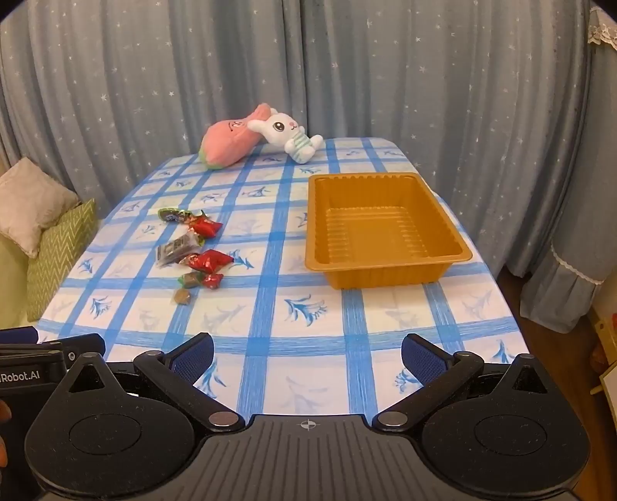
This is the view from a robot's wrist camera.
Seen from the camera, the spot at column 232, row 201 lies at a depth of 60.3 cm.
The spot at column 211, row 324 sits 36.1 cm from the camera.
The spot at column 543, row 196 has a depth from the camera of 98.8 cm.
Between the spot at column 451, row 321 and the spot at column 257, row 51, the one lying at greater depth is the spot at column 257, row 51.
The spot at column 153, row 192 and the spot at column 114, row 293 differ in depth, and the closer of them is the spot at column 114, row 293.
The estimated distance from the spot at column 114, row 293 to the spot at column 257, row 51 is 76.9 cm.
